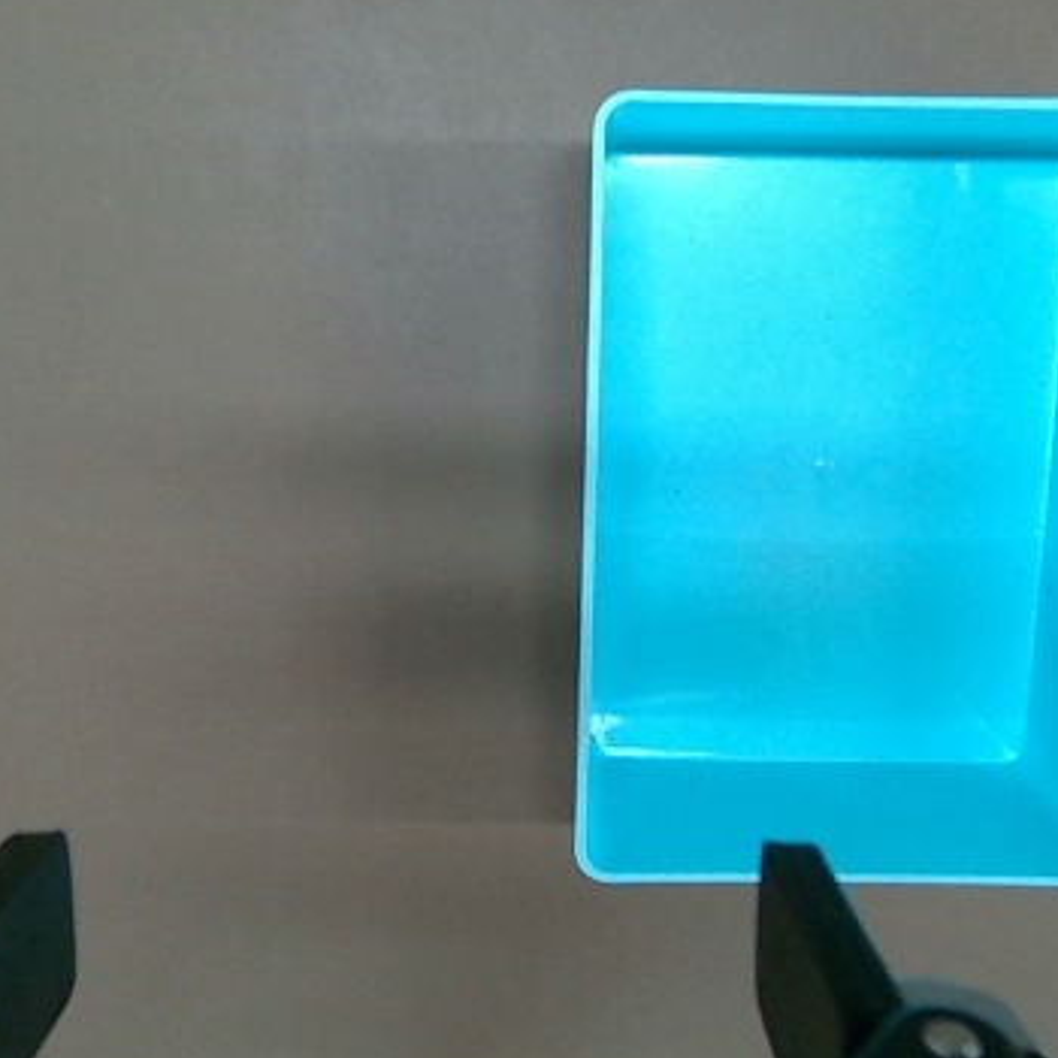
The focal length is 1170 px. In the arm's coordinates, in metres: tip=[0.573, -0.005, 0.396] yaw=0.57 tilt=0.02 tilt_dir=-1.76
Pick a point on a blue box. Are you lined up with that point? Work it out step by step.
Blue box: at (826, 470)
Where the gripper would land: (486, 459)
Gap right in the image ≈ 0.163 m
Gap up in the image ≈ -0.006 m
Image right, in the arm's axes = (cos(yaw), sin(yaw)) = (cos(0.57), sin(0.57)) = (0.842, 0.540)
Image up, in the arm's axes = (-sin(yaw), cos(yaw)) = (-0.540, 0.842)
Move = gap right × image right + gap up × image up = 0.163 × (0.842, 0.540) + (-0.006) × (-0.540, 0.842) = (0.140, 0.083) m
Goal = tip + move = (0.573, -0.005) + (0.140, 0.083) = (0.713, 0.078) m
Distance to move = √(0.140² + 0.083²) = 0.163 m
Lined up (within 0.02 m)? 0.163 ≥ 0.02, so no
